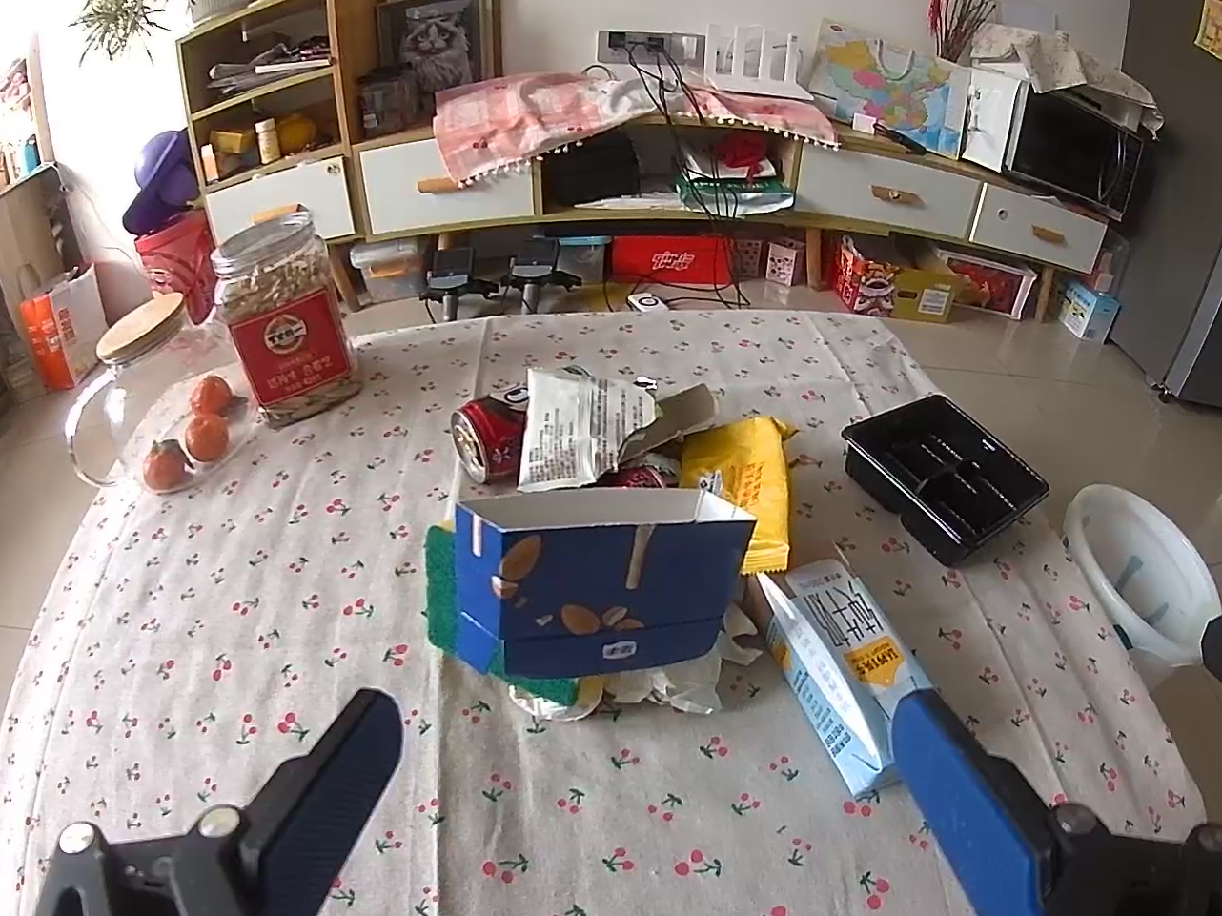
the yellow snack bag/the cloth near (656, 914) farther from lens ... yellow snack bag
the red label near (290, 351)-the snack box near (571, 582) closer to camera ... snack box
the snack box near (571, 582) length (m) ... 0.11
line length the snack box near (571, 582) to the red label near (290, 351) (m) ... 0.33
